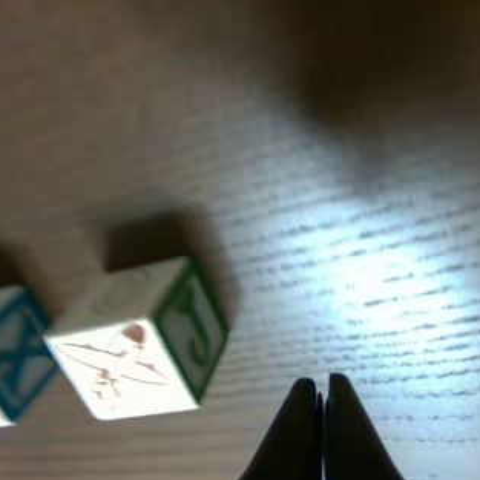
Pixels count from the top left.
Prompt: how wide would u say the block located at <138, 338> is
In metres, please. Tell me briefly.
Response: Best guess: 0.043 m.

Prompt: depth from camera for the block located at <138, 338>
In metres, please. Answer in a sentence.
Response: I'd say 0.116 m.

